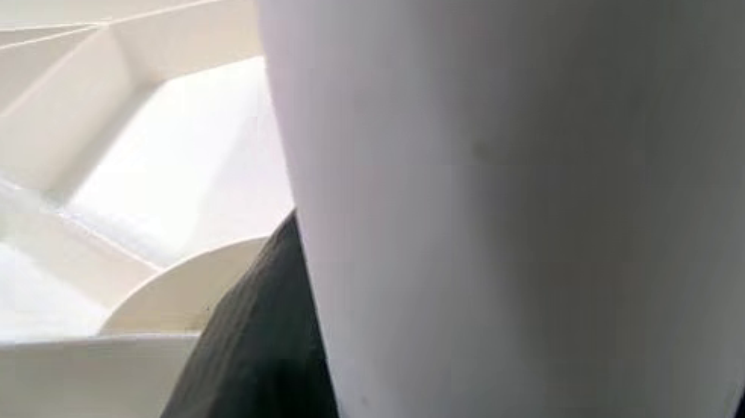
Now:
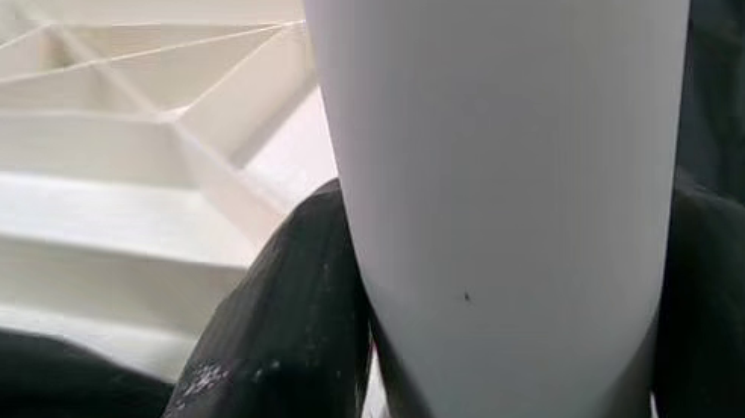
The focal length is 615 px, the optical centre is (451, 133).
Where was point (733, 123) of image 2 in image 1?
hidden
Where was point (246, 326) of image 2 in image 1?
on the gripper
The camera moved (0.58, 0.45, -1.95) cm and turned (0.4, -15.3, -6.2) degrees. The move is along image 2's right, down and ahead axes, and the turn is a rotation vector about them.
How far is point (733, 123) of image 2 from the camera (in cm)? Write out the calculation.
Match in image 1: hidden, so can't triangulate
Depth by eye ≈ 25.5 cm
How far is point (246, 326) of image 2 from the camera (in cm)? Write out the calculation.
Match in image 1: it moves with the camera, so can't triangulate
Depth by eye ≈ 6.0 cm
